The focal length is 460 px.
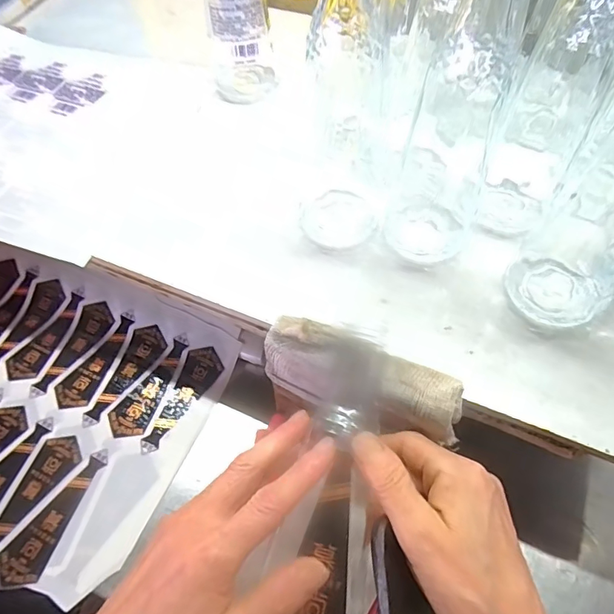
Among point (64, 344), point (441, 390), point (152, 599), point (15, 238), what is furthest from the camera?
point (64, 344)

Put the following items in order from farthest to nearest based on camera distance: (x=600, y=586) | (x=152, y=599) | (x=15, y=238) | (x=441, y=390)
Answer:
(x=15, y=238) > (x=600, y=586) > (x=441, y=390) > (x=152, y=599)

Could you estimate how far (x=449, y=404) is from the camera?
0.26 m

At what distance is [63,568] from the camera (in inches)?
13.53

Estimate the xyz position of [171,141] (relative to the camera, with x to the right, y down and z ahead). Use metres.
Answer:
(-0.135, -0.165, 0.454)

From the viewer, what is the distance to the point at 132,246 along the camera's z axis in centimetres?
38.1

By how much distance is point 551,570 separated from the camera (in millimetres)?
344

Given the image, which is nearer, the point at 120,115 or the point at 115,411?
the point at 115,411

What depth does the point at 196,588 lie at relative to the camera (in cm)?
21.1

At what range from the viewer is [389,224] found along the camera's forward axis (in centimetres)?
36.9

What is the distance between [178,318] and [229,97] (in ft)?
0.77

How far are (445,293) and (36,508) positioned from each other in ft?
1.20

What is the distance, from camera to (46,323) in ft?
1.54

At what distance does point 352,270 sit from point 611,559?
29.8cm

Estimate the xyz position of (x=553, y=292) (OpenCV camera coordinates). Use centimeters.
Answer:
(18.3, -1.1, 33.8)

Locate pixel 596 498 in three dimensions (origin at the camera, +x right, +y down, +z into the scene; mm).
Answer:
(238, 157, 375)

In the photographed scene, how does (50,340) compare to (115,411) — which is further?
(50,340)

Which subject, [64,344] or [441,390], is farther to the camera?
[64,344]

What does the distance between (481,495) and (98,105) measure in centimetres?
50.8

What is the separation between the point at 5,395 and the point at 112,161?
0.791 ft

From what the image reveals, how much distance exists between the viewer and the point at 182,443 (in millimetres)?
399

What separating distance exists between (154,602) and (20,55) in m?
0.62

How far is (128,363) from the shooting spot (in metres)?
0.45
